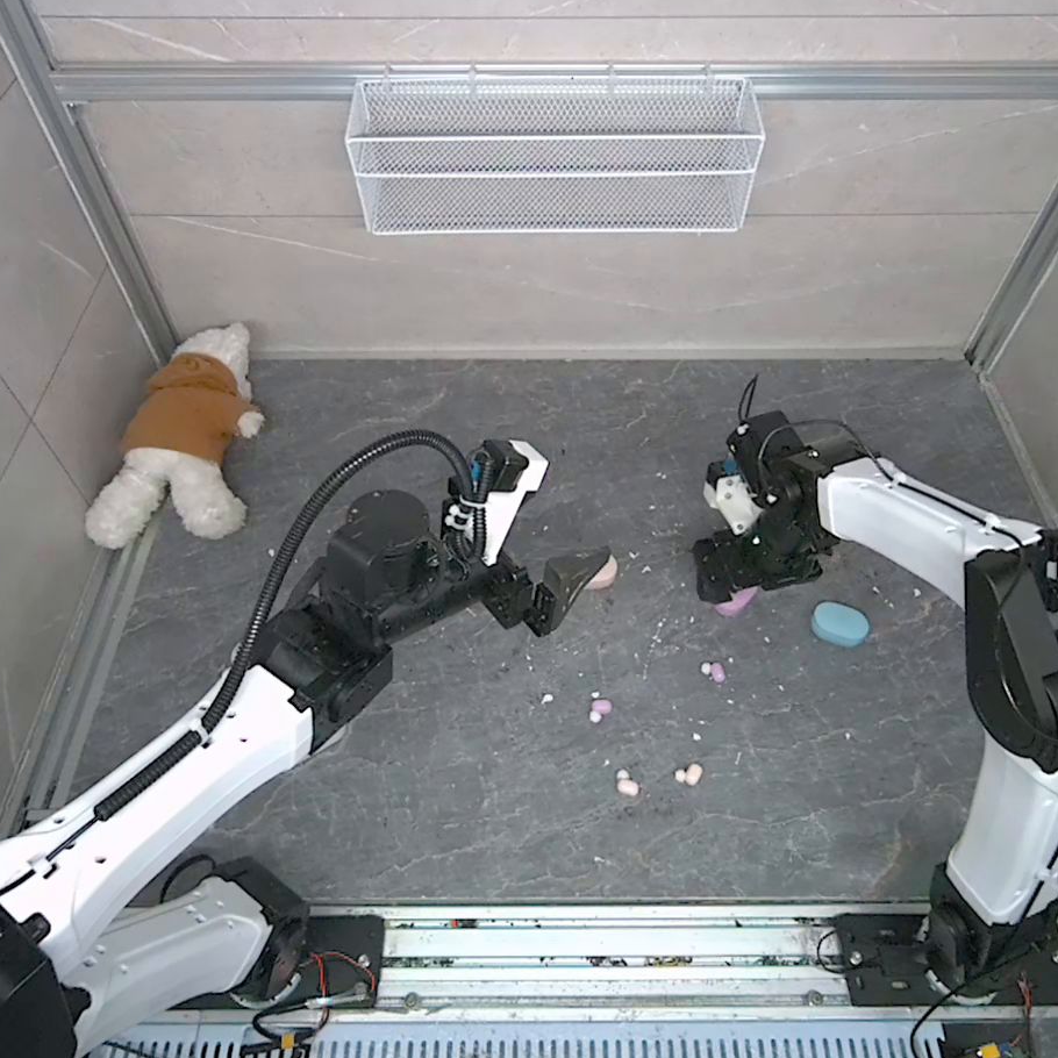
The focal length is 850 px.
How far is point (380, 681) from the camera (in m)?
0.587
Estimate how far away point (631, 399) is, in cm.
118.6
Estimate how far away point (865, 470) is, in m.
0.685
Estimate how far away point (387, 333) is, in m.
1.236
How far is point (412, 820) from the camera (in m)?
0.830
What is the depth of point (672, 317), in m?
1.221
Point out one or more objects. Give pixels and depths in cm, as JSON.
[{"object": "white wire mesh basket", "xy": [706, 131], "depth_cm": 94.1}, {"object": "white teddy bear brown hoodie", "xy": [190, 412], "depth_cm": 107.0}]
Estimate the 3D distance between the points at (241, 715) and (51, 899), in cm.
13.0
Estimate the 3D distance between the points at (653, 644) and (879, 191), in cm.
62.7
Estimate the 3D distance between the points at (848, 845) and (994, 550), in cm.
42.6
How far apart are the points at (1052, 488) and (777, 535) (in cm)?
56.8
